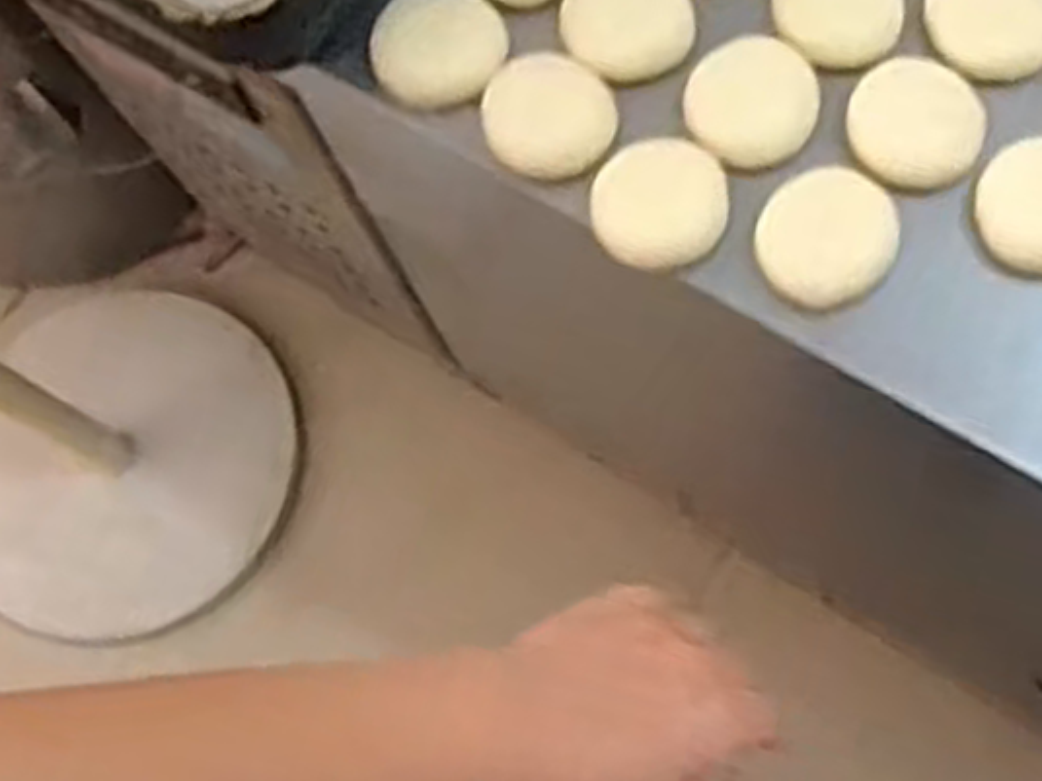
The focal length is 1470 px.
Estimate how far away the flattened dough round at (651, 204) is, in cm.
71.4
